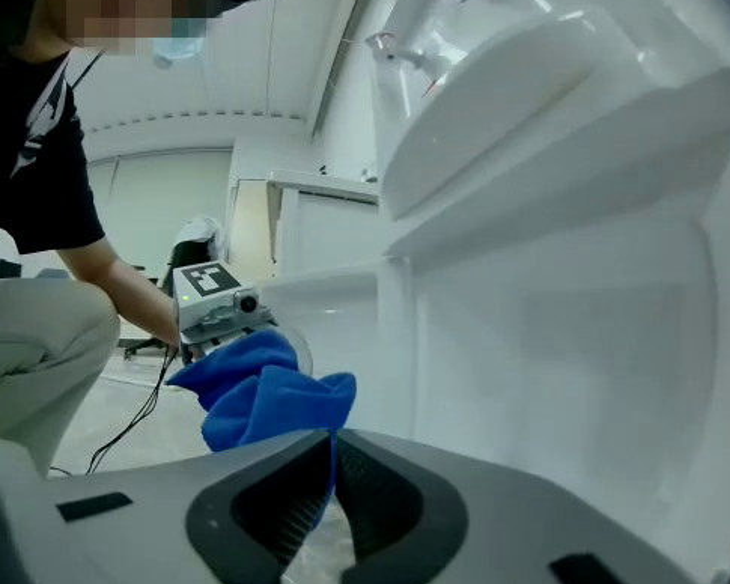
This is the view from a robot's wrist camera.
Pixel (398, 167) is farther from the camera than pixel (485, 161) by 2.2 inches.
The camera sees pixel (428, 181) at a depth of 6.7 inches.
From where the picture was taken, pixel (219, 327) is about 8.4 inches away.
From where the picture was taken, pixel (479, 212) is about 6.0 inches away.
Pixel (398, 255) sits 10.4 inches from the camera.
